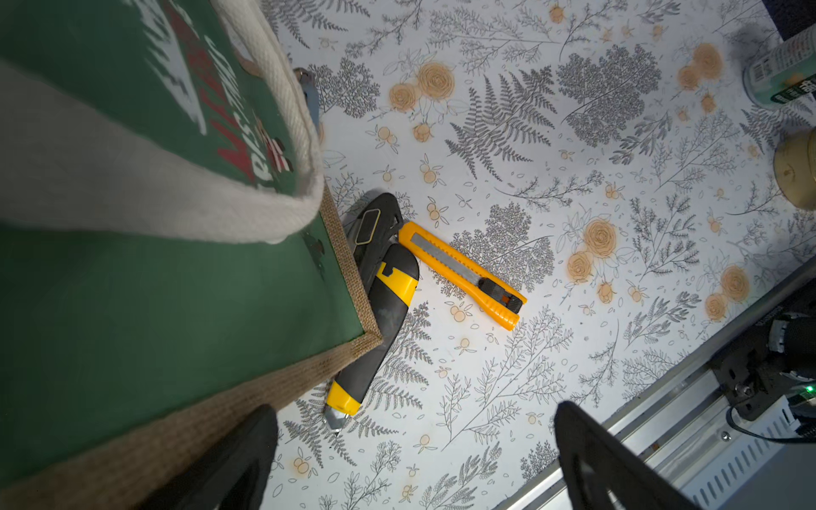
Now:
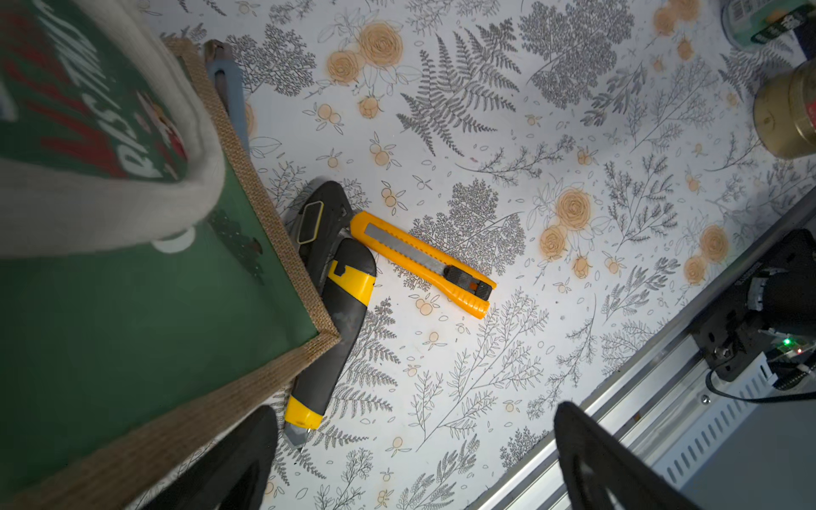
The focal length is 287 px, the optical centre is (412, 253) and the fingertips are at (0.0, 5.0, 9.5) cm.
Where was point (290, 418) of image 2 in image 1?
[331, 402]
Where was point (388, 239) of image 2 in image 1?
[431, 248]
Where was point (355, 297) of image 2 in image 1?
[399, 297]
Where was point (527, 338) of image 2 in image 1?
[551, 354]
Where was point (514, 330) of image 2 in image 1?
[540, 345]
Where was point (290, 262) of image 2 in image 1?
[346, 265]
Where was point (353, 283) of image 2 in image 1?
[398, 284]
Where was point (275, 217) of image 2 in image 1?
[338, 223]
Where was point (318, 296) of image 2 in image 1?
[367, 298]
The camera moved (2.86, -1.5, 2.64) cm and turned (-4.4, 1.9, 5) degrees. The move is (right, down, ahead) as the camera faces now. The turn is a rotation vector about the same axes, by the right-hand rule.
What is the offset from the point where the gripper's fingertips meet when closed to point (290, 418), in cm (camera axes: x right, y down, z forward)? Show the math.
In image 1: (331, 402)
Lens distortion: small
Without the rotation = (331, 402) rotated by (4.4, -1.9, -5) degrees = (336, 383)
Disparity in x = 336 - 290 = 46 px
Pixels from centre = 336 - 412 = -76 px
Depth = (focal length * move right - pixels from centre * move ahead) / disparity = (287 * 2.86 - (-76) * 2.64) / 46 = (820.82 - (-200.64)) / 46 = 1021.46 / 46 = 22.2 cm
Right of the camera ~ -9.5 cm
Down from the camera ~ 12.0 cm
Offset = (right, down, depth) - fingertips = (-9.5, 12.0, 22.2) - (0.0, 5.0, 9.5) = (-9.5, 7.0, 12.7) cm
Between the fingers? no
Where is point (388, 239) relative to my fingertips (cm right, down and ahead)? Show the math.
In image 1: (431, 248)
Lens distortion: small
Without the rotation = (431, 248) rotated by (4.4, -1.9, -5) degrees = (420, 225)
Disparity in x = 420 - 388 = 32 px
Pixels from centre = 420 - 412 = 8 px
Depth = (focal length * move right - pixels from centre * move ahead) / disparity = (287 * 2.86 - 8 * 2.64) / 32 = (820.82 - 21.12) / 32 = 799.7 / 32 = 25.0 cm
Right of the camera = (x - centre x) * depth / focal length = (388 - 412) * 25.0 / 287 = -2.1 cm
Down from the camera = (y - centre y) * depth / focal length = (239 - 253) * 25.0 / 287 = -1.2 cm
Offset = (right, down, depth) - fingertips = (-2.1, -1.2, 25.0) - (0.0, 5.0, 9.5) = (-2.1, -6.2, 15.5) cm
Between the fingers? no
